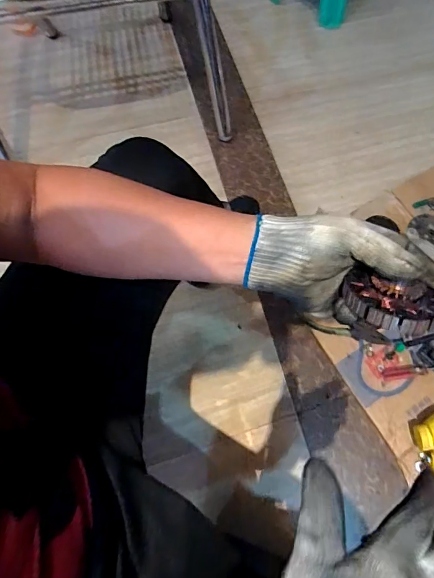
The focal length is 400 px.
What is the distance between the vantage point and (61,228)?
13.83 inches

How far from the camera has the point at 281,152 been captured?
3.365 feet

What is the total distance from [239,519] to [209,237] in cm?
58.6

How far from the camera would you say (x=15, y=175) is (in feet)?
1.139

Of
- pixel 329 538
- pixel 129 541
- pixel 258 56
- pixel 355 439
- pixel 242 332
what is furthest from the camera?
pixel 258 56

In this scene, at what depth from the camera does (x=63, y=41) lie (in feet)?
3.884

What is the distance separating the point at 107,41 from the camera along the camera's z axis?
1.202 meters

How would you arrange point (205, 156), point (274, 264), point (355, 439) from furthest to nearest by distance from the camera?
point (205, 156) > point (355, 439) > point (274, 264)

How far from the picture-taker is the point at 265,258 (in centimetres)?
32.6

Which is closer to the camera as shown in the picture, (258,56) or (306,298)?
(306,298)

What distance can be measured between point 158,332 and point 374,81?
95.1 cm

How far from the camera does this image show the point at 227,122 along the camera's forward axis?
3.221 feet

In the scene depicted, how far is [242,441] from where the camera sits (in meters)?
0.798

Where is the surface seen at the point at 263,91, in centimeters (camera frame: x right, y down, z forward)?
(13.1, -56.5, 107.7)

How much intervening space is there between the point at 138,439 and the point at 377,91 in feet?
3.634

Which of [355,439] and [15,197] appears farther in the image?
[355,439]

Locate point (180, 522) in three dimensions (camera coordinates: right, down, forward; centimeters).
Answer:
(-3.4, 23.7, 46.6)

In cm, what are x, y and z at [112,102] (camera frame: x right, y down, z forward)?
(-29.2, -52.8, 111.9)

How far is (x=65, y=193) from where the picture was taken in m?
0.349

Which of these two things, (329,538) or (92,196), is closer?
(329,538)

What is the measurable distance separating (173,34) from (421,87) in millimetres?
788

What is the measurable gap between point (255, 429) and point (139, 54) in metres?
1.096

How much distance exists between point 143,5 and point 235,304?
3.247 ft
